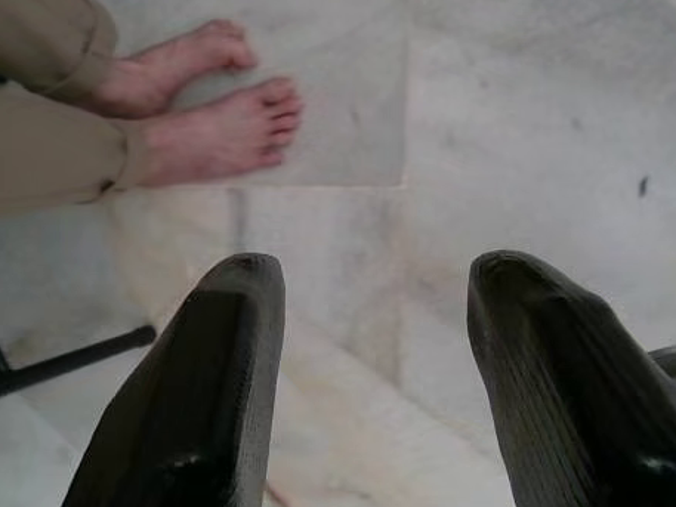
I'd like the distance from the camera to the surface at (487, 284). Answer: 0.092 metres
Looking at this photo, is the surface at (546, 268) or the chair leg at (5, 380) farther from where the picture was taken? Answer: The chair leg at (5, 380)
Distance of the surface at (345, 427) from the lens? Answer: 0.667 metres
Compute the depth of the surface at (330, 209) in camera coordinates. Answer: 0.668 metres
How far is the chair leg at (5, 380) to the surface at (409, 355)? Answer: 0.401 metres
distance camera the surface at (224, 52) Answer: 0.664 metres
